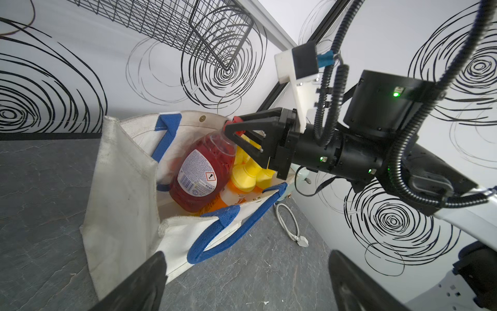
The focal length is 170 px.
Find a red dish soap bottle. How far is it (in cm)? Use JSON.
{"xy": [201, 177], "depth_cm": 29.2}
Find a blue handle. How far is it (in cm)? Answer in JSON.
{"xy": [197, 255], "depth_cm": 22.5}
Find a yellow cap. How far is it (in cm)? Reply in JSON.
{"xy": [246, 172], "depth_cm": 31.6}
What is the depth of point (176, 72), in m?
0.483
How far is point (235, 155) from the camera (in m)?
0.324
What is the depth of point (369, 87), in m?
0.185
